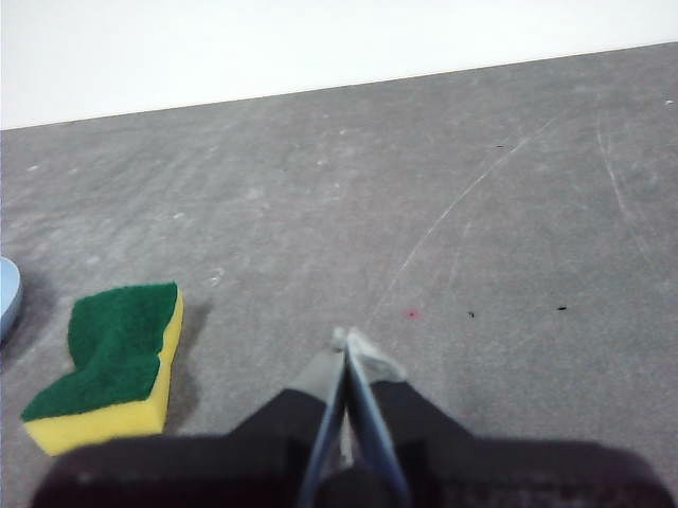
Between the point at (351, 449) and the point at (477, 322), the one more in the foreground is the point at (351, 449).
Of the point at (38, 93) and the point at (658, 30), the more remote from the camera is the point at (38, 93).
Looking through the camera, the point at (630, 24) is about 66.3 cm away.
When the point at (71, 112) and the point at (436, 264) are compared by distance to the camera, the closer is the point at (436, 264).
